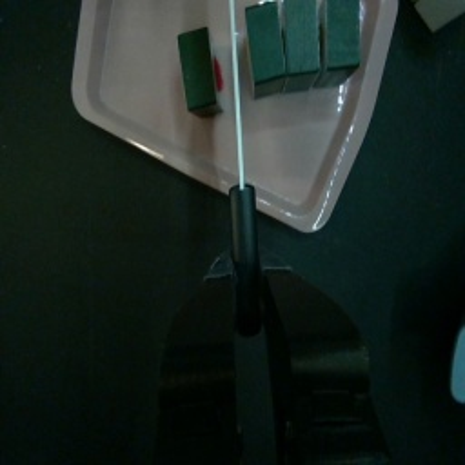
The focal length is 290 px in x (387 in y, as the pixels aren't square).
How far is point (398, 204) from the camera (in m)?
0.215
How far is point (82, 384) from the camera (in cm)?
23.9
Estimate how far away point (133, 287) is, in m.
0.231
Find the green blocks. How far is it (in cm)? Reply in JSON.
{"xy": [291, 37], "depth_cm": 17.4}
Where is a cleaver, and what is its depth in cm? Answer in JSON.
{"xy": [244, 226], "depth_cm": 12.0}
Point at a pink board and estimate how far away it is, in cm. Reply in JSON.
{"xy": [128, 113], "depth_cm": 22.0}
